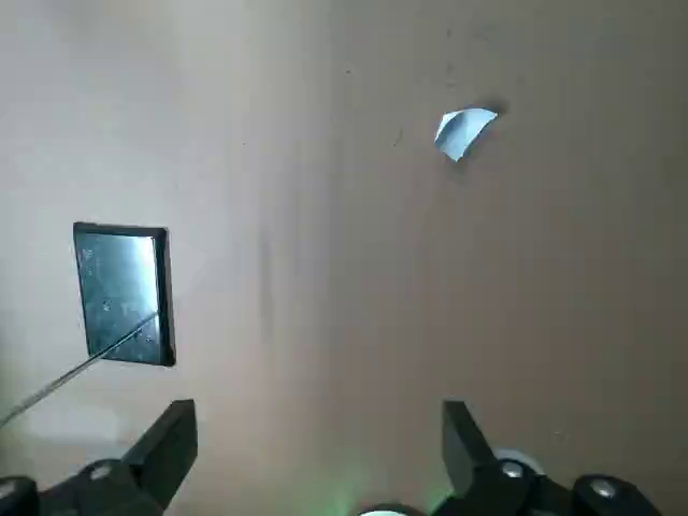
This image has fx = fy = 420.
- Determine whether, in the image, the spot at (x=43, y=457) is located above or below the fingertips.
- below
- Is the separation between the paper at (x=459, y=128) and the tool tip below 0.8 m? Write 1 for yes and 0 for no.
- 1
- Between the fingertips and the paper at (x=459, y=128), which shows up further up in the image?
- the paper at (x=459, y=128)
